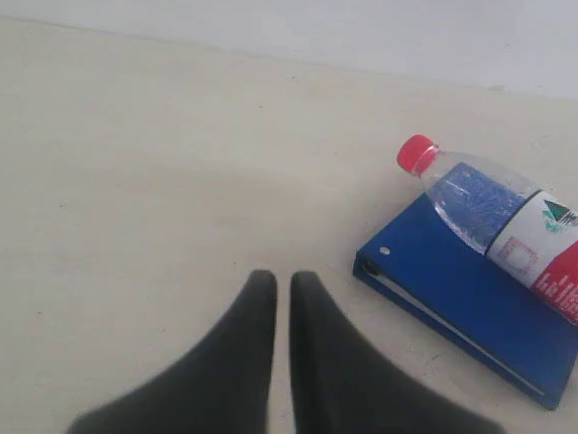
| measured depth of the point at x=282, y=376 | 31.5 centimetres |
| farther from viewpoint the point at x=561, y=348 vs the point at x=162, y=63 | The point at x=162, y=63 |
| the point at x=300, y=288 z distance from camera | 10.8 centimetres |
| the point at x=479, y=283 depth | 37.3 centimetres |
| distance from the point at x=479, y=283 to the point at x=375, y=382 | 33.0 centimetres |
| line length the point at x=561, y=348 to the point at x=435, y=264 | 9.7 centimetres |
